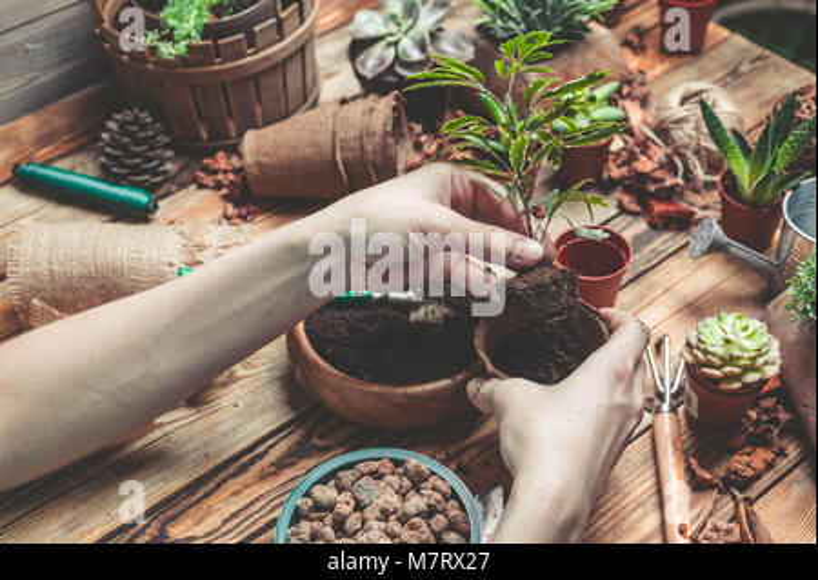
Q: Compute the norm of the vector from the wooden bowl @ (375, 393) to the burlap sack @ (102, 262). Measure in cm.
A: 28.4 centimetres
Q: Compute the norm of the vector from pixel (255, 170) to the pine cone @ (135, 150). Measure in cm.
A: 12.0 centimetres
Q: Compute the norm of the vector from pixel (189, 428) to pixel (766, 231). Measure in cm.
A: 52.4 centimetres
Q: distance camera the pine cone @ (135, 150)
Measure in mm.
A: 1153 millimetres
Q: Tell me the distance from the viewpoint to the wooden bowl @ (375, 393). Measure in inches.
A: 36.4 inches
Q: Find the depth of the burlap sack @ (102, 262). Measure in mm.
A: 1047 millimetres
